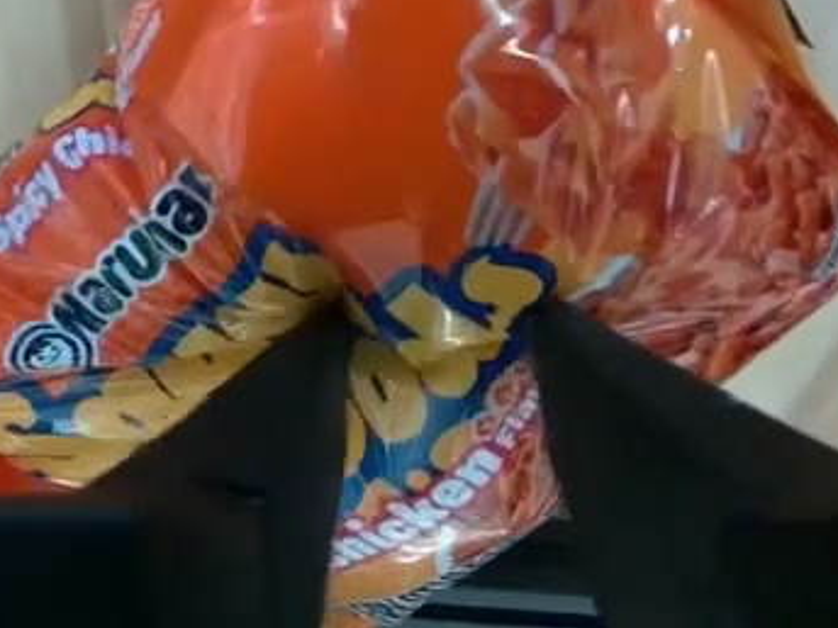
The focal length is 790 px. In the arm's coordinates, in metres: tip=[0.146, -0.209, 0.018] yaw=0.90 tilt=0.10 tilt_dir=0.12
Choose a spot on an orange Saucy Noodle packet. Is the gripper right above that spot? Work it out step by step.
Orange Saucy Noodle packet: pixel (451, 108)
Going straight down, the gripper lands at: (443, 339)
Offset right in the image ≈ -0.003 m
Offset up in the image ≈ 0.040 m
Image right, in the arm's axes = (cos(yaw), sin(yaw)) = (cos(0.90), sin(0.90)) = (0.622, 0.783)
Image up, in the arm's axes = (-sin(yaw), cos(yaw)) = (-0.783, 0.622)
Move = offset right × image right + offset up × image up = -0.003 × (0.622, 0.783) + 0.040 × (-0.783, 0.622) = (-0.033, 0.023) m
Goal = tip + move = (0.146, -0.209) + (-0.033, 0.023) = (0.113, -0.186) m
Distance to move = √((-0.033)² + 0.023²) = 0.040 m
Lined up (within 0.02 m)? 0.040 ≥ 0.02, so no
